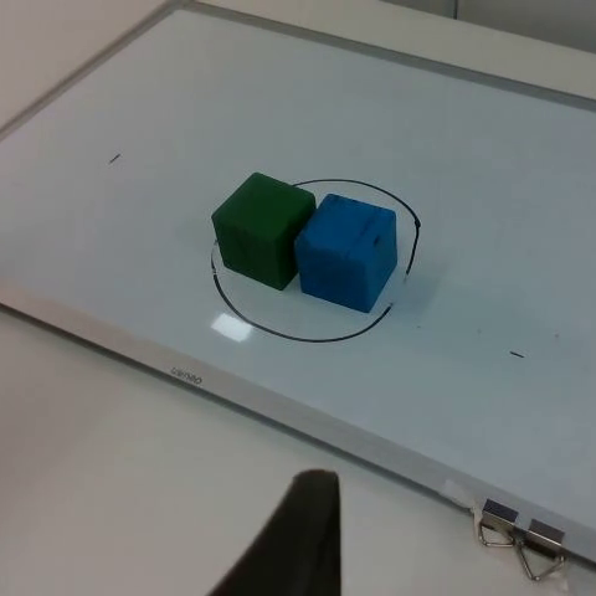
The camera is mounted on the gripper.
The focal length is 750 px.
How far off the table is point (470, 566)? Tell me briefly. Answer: Point (470, 566) is 0 millimeters above the table.
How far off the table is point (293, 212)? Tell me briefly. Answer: Relative to the table, the height of point (293, 212) is 55 millimeters.
